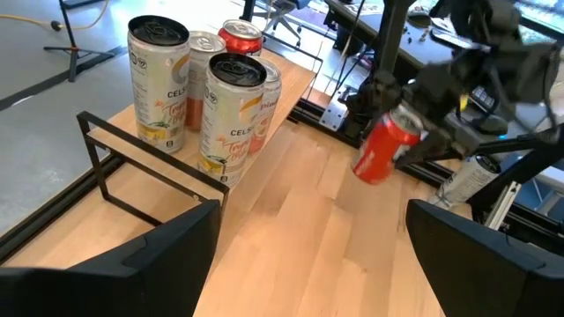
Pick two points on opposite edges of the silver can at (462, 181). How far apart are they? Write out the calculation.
Actual size ≈ 5.5 cm
Edge pixels: (454, 173), (474, 193)
Size in the image = sqrt((474 - 454)^2 + (193 - 173)^2) = 28 px
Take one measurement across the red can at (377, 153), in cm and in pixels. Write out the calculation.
Actual size ≈ 12.9 cm
Edge pixels: (358, 177), (412, 114)
Size in the image = sqrt((412 - 358)^2 + (177 - 114)^2) = 83 px
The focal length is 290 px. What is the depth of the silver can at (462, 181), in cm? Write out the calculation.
Distance from the camera = focal length * actual size / size in the image = 290 * 5.5 / 28 = 57.0 cm
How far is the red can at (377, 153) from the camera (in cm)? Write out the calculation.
Distance from the camera = focal length * actual size / size in the image = 290 * 12.9 / 83 = 45.1 cm
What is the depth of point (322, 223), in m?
0.546
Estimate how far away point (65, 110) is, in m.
1.629
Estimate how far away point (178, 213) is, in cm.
48.0
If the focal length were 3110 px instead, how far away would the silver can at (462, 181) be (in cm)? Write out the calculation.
Distance from the camera = focal length * actual size / size in the image = 3110 * 5.5 / 28 = 610.9 cm
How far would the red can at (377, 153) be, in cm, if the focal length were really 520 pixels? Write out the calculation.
Distance from the camera = focal length * actual size / size in the image = 520 * 12.9 / 83 = 80.8 cm
